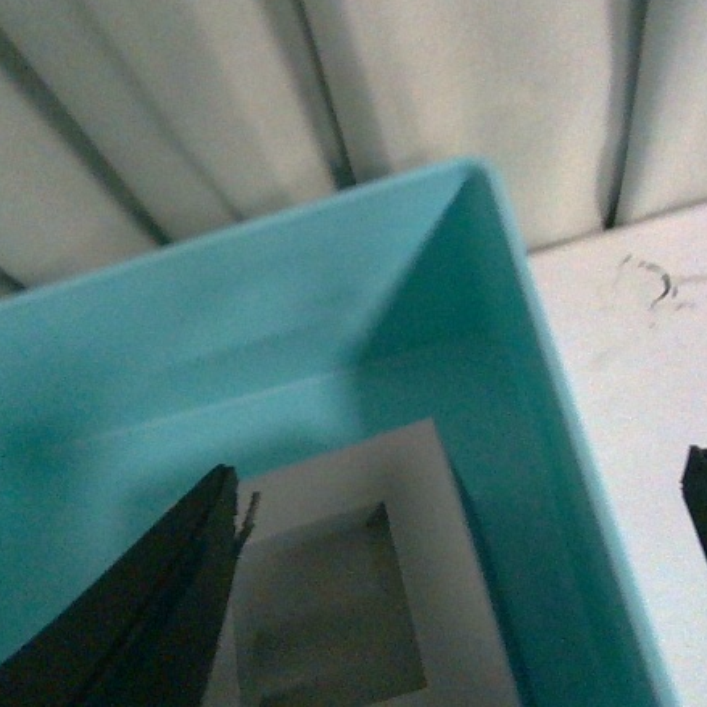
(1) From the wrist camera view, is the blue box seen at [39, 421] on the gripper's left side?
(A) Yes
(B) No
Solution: A
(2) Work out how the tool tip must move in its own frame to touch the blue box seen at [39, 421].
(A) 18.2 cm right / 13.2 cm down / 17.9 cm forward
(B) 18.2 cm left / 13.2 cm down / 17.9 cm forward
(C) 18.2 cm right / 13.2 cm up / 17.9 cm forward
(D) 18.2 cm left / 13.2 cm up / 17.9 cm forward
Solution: B
